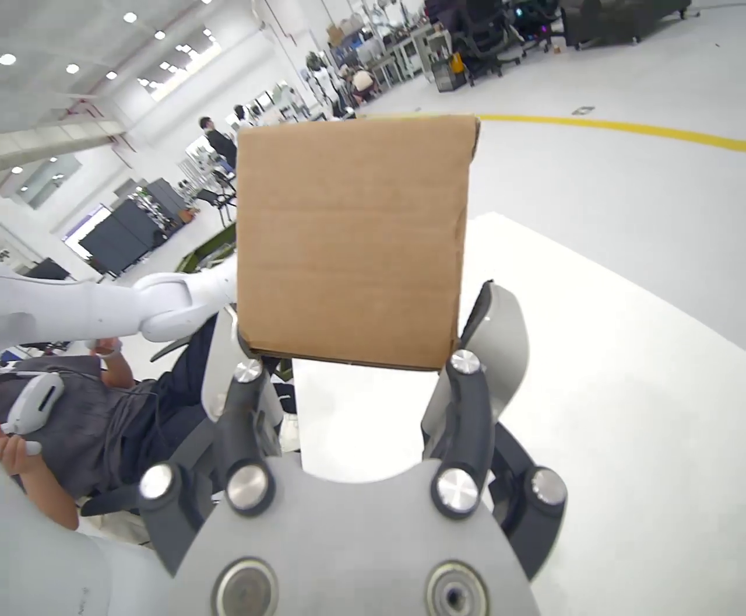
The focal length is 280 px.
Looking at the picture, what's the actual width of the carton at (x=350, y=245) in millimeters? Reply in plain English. The width across the carton at (x=350, y=245) works out to 78 millimeters.
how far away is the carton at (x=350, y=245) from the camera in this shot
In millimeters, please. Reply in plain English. The carton at (x=350, y=245) appears at a camera distance of 92 millimeters.
